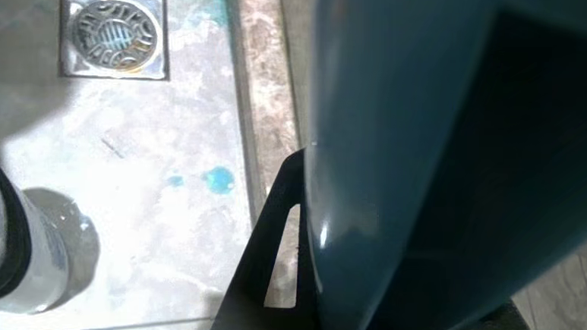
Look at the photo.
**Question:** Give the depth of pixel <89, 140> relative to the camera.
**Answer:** Depth: 45.5 cm.

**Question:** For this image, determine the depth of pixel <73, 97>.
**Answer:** Depth: 46.5 cm.

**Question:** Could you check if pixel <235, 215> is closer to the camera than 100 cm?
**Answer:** Yes.

